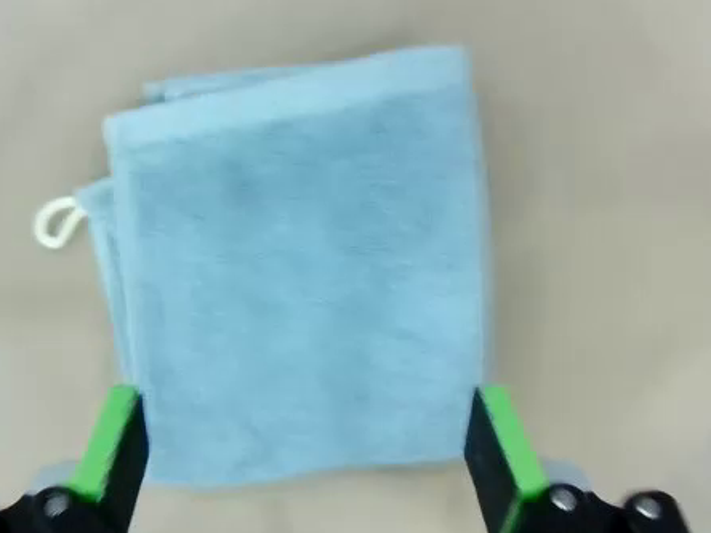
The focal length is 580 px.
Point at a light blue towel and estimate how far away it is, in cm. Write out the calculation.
Pixel: (287, 220)
Opposite edges: (266, 69), (318, 469)
Size in the image = sqrt((318 - 266)^2 + (469 - 69)^2) = 403 px
Real size ≈ 19.7 cm
Depth = focal length * real size / size in the image = 580 * 19.7 / 403 = 28.4 cm
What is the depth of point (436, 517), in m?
0.28
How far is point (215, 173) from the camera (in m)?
0.27
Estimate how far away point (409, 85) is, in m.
0.25
